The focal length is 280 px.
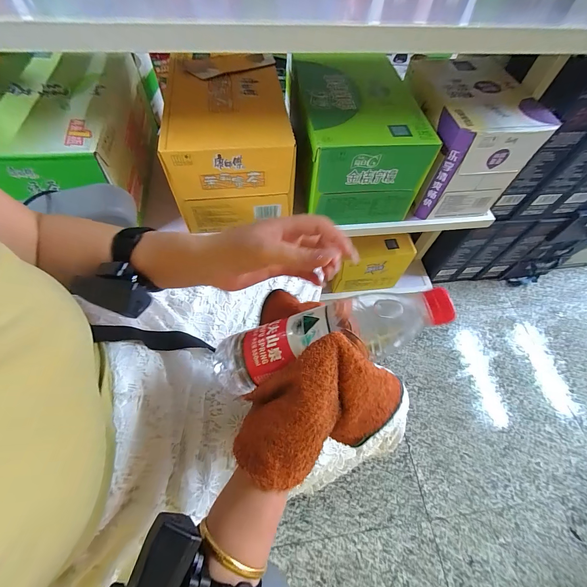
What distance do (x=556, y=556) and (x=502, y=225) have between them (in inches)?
36.13

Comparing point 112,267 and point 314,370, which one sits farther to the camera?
point 112,267

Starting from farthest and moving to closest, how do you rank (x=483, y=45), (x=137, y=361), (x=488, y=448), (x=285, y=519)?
(x=488, y=448)
(x=285, y=519)
(x=483, y=45)
(x=137, y=361)

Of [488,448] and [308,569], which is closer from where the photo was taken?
[308,569]

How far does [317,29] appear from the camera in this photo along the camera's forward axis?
350 millimetres

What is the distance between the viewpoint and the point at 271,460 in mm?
221

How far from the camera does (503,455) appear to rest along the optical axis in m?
0.85

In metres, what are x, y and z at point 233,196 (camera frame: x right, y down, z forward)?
(-0.123, -0.200, 0.573)

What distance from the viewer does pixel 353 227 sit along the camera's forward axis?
2.295ft

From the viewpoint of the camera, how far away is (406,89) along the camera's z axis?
2.075 feet

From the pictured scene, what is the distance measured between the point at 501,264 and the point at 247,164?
105.0 centimetres

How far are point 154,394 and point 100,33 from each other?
1.420 ft

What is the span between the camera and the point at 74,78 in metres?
0.58

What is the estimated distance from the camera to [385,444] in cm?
44.4

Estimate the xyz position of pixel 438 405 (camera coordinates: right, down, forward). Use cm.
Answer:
(47.3, 36.5, 90.7)

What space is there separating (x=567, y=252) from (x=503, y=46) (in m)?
1.02

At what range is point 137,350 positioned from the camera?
13.59 inches

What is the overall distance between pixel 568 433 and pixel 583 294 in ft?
2.02

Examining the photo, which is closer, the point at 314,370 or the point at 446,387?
the point at 314,370

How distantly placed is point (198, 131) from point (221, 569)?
1.936 feet

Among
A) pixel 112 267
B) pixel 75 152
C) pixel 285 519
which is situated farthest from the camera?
pixel 285 519

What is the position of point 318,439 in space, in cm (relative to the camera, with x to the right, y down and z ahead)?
(2.0, 11.7, 22.3)

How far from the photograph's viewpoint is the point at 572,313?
1115 mm
